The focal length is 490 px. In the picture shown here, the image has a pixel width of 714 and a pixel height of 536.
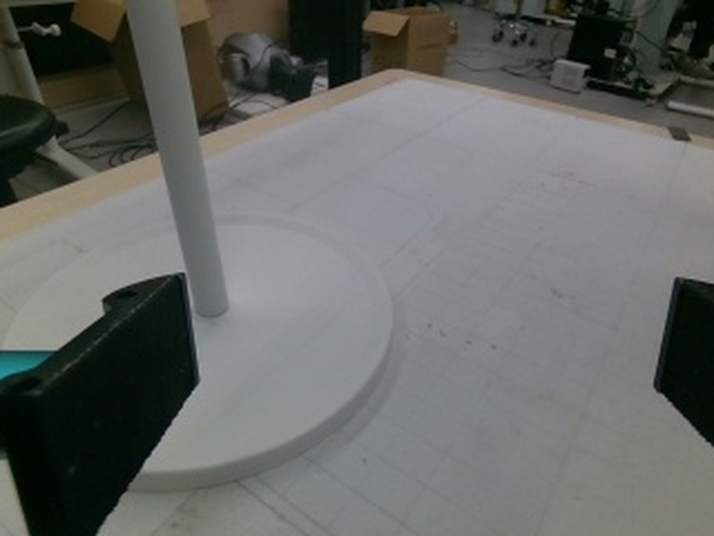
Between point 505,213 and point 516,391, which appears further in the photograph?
point 505,213

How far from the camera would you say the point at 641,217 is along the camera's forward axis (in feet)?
1.369

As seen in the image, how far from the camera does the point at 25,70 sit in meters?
1.670

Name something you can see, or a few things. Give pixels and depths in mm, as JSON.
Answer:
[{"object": "pole", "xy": [177, 157], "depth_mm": 224}]

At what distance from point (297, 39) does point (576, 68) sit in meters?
1.605

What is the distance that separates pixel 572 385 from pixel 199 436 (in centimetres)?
19.2

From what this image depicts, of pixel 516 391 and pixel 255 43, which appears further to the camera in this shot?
pixel 255 43

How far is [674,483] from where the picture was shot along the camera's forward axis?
0.215m

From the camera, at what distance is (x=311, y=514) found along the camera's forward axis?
19.9 centimetres

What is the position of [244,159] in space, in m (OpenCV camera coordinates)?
(-0.111, -0.107, 0.484)

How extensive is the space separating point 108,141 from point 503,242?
6.564 feet

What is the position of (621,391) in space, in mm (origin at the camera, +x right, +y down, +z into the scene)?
(144, 68, 257)

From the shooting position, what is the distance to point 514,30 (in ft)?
11.853

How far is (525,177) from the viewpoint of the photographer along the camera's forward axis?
1.570ft

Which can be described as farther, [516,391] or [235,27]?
[235,27]

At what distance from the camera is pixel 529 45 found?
3546 millimetres

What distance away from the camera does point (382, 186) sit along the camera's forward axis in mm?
451

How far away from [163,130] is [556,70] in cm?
308.6
